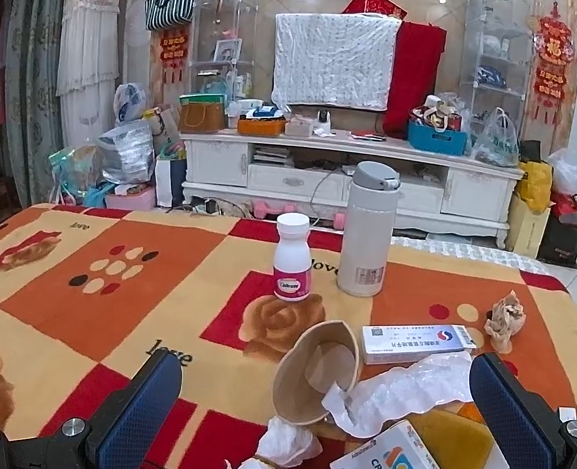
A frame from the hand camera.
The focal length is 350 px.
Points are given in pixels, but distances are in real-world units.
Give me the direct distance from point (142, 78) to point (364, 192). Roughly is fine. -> My estimate is 8 ft.
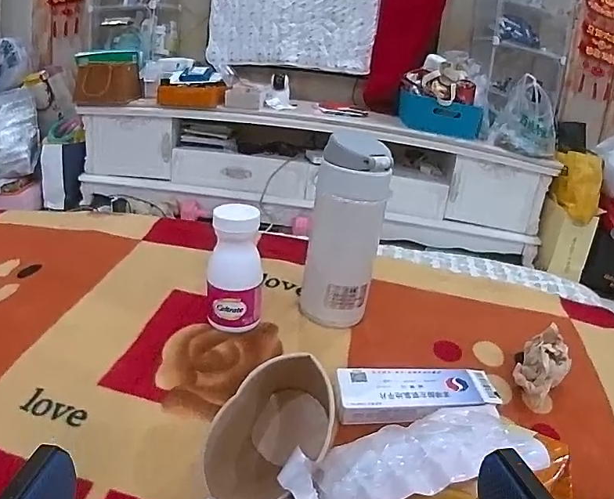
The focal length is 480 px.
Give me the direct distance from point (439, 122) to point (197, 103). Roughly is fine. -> My estimate is 3 ft.
